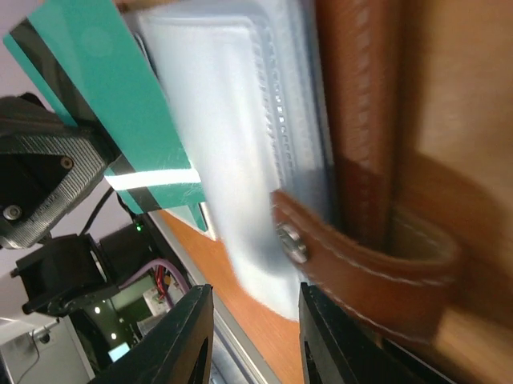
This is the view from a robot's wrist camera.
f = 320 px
The snap strap at pixel (361, 268) is positioned to the gripper's right.
